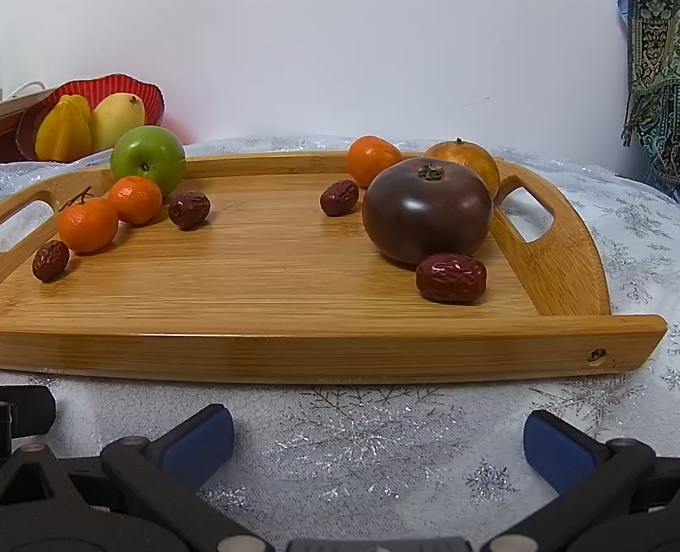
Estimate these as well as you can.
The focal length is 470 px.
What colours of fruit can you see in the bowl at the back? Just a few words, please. Yellow and pale yellow
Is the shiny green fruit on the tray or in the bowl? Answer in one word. Tray
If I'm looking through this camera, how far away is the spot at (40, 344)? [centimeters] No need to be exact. about 16 cm
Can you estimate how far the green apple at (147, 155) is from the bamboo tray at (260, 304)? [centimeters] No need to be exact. about 17 cm
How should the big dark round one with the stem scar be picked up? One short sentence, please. Grip it gently around its sides so the skin doesn't bruise or split.
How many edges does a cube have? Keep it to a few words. Twelve edges
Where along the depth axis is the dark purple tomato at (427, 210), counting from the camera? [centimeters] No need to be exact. about 21 cm
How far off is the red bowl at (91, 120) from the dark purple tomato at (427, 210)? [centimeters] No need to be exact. about 49 cm
